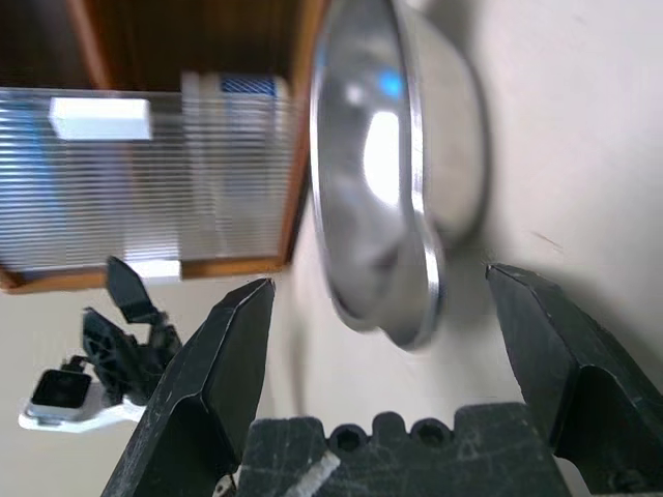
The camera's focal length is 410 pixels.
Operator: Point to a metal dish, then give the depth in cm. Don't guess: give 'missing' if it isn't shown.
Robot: 352,154, 21.7 centimetres
